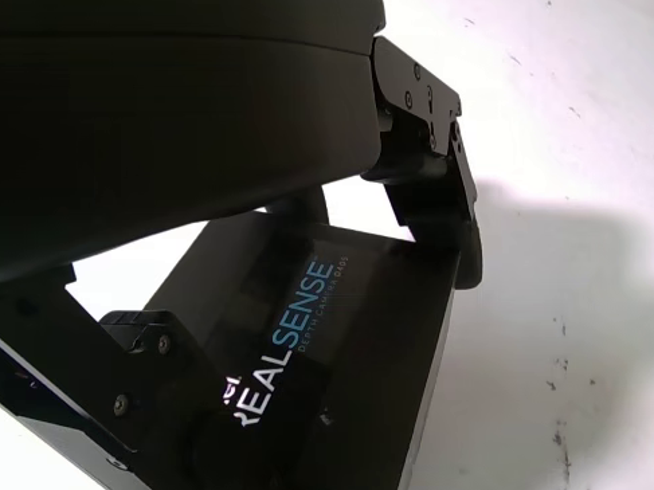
Q: Find the real distance, not the image one, between the spot at (109, 300) and the spot at (595, 478). Answer in centimetres. A rough figure will do. Say it as you would aloud.
A: twenty-eight centimetres
Q: I want to know how far the spot at (621, 312) is from the camera. Answer in centimetres. A rough figure will do. Say it as you would aloud.
A: thirty-five centimetres
Q: Which of the spot at (540, 427) and the spot at (109, 300) is at the greater distance from the camera?
A: the spot at (540, 427)
Q: Estimate the camera's range to the spot at (595, 478). Answer in centimetres. A rough figure will do. Say it as you would aloud.
A: twenty-nine centimetres
Q: So is the spot at (469, 337) further from the camera than 10 centimetres, would you say?
A: yes
Q: The spot at (622, 479) is how far from the spot at (540, 427), in centimetres? A rough figure will do. Say it as you would aloud.
A: six centimetres
